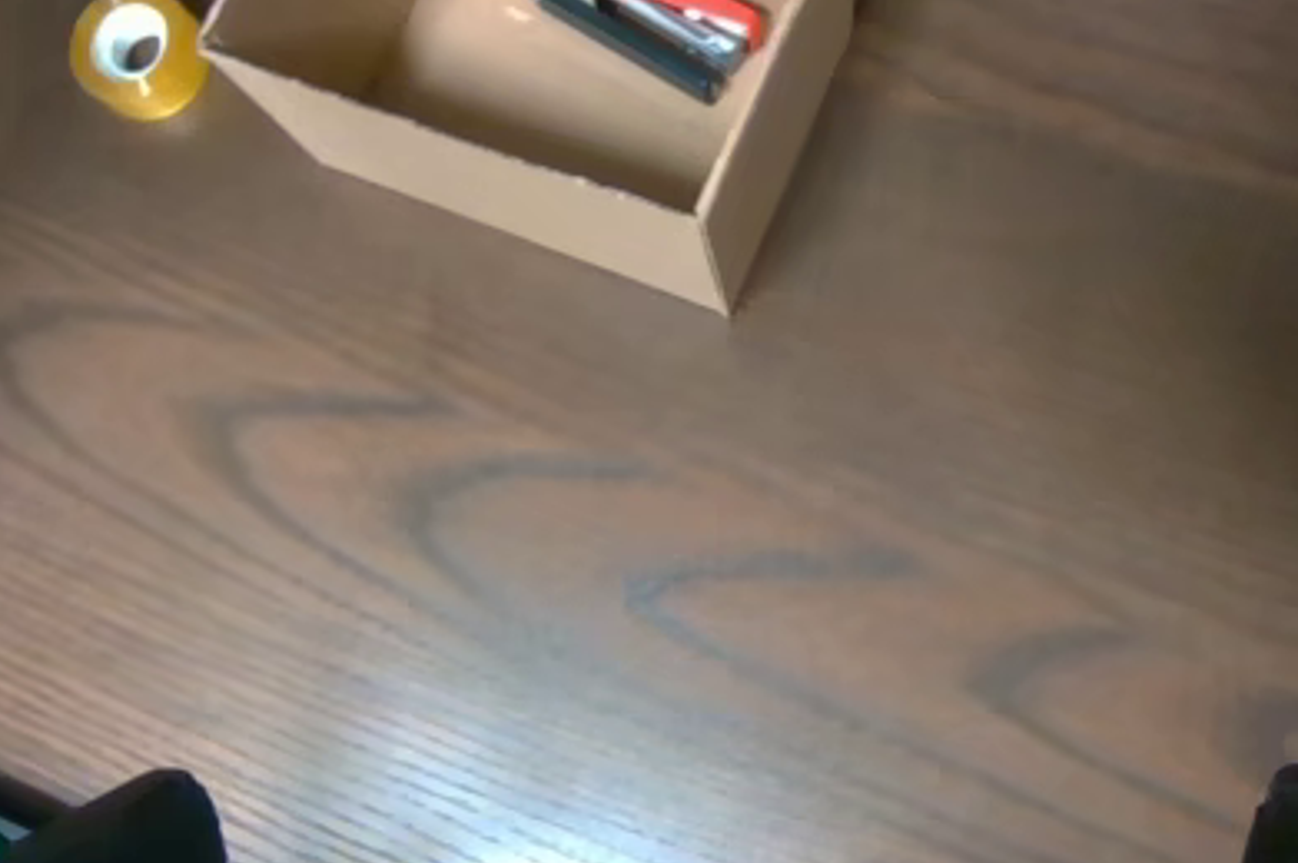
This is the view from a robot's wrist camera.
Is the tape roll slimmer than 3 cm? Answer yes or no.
No
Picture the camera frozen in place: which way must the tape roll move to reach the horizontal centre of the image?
right
